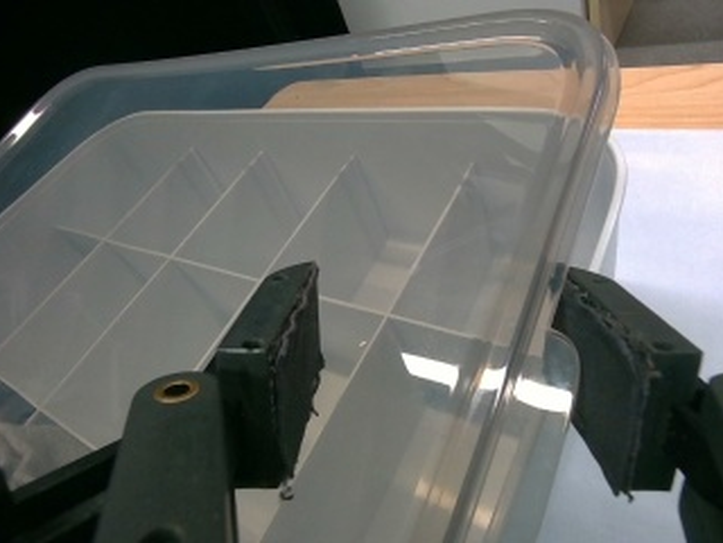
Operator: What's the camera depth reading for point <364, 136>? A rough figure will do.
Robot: 22 cm
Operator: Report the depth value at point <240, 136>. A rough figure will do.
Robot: 27 cm
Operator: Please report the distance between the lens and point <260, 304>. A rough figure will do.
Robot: 9 cm
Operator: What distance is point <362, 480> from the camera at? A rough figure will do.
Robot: 16 cm
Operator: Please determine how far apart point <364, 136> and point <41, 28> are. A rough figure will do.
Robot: 98 cm
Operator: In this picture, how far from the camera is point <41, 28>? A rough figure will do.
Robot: 92 cm
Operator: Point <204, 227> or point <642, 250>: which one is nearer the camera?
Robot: point <642, 250>
